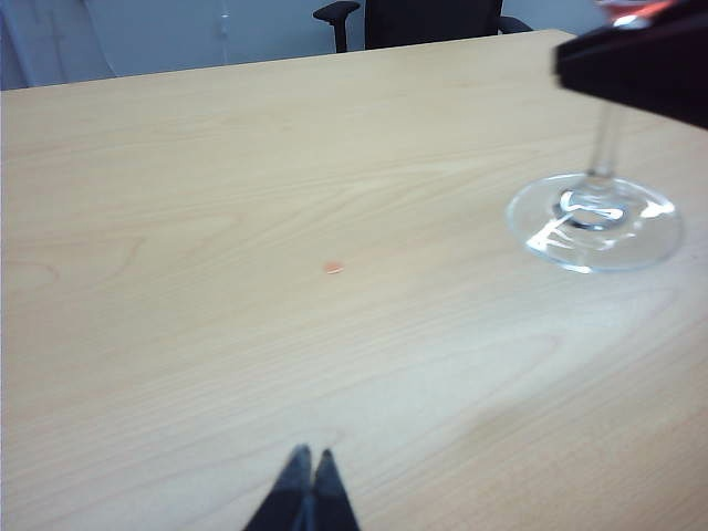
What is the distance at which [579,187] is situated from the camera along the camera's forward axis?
43.0cm

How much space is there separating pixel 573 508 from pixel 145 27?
1.815 meters

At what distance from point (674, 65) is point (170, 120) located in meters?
0.473

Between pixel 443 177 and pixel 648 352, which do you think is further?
pixel 443 177

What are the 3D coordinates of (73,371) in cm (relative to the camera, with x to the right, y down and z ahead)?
(-14.8, 5.3, 25.8)

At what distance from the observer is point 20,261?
328 millimetres

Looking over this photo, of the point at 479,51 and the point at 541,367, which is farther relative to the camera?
the point at 479,51

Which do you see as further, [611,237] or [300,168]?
[300,168]

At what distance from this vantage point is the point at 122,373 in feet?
0.847

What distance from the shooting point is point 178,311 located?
295mm

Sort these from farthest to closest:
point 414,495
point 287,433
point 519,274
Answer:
point 519,274, point 287,433, point 414,495

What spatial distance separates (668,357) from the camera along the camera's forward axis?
278 mm

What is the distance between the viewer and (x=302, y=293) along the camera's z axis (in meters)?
0.312

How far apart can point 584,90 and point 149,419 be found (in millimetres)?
233

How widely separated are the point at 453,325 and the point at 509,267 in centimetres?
7.4

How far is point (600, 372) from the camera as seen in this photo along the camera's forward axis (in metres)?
0.268

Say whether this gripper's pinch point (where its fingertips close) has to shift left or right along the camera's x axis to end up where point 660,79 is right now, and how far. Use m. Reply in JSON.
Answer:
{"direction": "right", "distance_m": 0.110}

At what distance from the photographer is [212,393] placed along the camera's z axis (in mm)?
250

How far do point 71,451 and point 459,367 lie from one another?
0.617 ft

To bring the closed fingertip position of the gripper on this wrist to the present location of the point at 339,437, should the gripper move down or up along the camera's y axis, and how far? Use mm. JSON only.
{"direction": "down", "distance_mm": 41}

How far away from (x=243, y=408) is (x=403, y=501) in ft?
0.285

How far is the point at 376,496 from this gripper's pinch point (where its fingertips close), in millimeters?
131

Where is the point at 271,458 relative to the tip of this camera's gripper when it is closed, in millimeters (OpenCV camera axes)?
(-31, 47, 129)

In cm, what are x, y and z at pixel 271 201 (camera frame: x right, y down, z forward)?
(-7.3, -5.1, 39.7)

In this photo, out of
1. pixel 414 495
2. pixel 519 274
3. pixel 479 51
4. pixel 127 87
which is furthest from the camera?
pixel 479 51

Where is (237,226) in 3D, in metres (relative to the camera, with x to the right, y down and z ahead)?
(-0.093, -0.030, 0.368)

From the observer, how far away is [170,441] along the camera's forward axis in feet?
0.750
